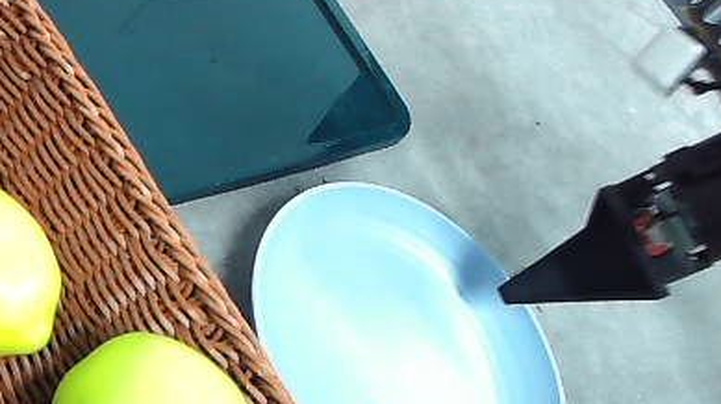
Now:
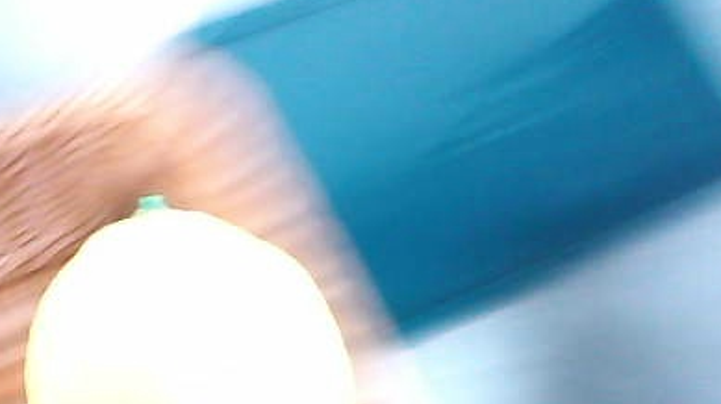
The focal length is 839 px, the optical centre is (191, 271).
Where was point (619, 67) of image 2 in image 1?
[290, 63]
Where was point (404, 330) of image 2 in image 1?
hidden
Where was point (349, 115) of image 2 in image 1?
[109, 52]
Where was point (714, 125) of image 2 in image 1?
[350, 108]
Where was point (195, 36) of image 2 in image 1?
out of view
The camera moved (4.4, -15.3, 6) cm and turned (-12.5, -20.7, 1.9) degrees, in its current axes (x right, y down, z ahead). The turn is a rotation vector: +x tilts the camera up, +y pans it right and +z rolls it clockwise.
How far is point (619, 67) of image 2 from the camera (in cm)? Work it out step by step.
Match in image 1: (290, 63)
Lens distortion: small
With the camera's turn undone = (290, 63) rotated by (12.5, 20.7, -1.9) degrees = (641, -199)
Shift in y = -199 − 67 = -266 px
Pixels from centre = -199 − 271 = -470 px
Depth = (focal length × move down − pixels from centre × move ahead) / shift = (839 × (-15.3) − (-470) × 6) / (-266) = (-12836.7 − (-2820)) / (-266) = -10016.7 / (-266) = 37.7 cm
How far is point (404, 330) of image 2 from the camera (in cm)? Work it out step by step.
Match in image 1: hidden, so can't triangulate
Estimated depth ≈ 33.4 cm
